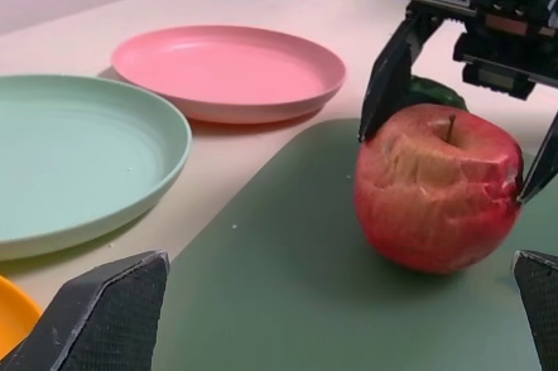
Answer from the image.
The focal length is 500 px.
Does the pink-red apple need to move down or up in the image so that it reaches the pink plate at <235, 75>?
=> Up.
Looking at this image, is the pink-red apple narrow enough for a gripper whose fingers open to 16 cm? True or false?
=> True.
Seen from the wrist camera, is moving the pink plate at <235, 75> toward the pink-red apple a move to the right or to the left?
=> Right.
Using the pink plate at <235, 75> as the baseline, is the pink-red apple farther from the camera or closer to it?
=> Closer.
